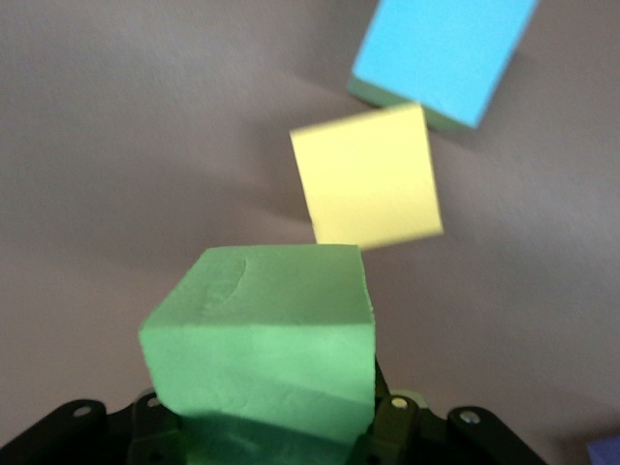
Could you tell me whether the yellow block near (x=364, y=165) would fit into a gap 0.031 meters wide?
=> No.
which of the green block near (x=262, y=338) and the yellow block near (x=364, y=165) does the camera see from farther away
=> The yellow block, I'd say.
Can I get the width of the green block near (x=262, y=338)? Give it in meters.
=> roughly 0.06 meters
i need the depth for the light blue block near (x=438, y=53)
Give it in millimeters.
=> Depth: 160 millimeters.
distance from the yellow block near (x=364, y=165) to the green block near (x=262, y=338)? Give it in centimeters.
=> Around 10 centimeters, point to point.
